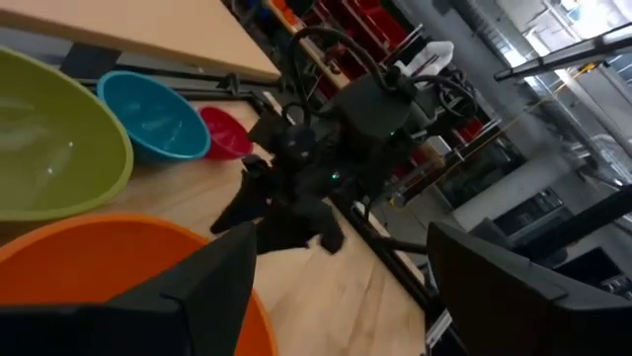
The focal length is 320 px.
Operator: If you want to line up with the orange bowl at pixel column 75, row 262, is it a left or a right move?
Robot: Left
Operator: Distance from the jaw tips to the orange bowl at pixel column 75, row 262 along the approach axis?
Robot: Approx. 103 millimeters
